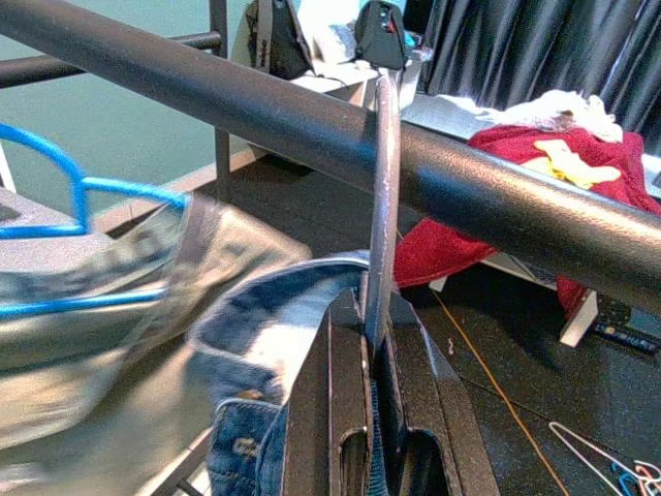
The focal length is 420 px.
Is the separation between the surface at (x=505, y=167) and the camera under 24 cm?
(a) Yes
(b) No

a

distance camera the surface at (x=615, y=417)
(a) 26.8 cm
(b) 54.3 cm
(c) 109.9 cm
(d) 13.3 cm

c

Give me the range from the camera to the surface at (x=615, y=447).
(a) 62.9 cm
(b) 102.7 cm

b

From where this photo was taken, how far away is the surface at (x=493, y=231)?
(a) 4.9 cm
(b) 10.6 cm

b

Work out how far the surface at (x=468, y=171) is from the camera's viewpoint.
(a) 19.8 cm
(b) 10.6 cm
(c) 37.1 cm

b

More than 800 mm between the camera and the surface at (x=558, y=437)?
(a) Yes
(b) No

a

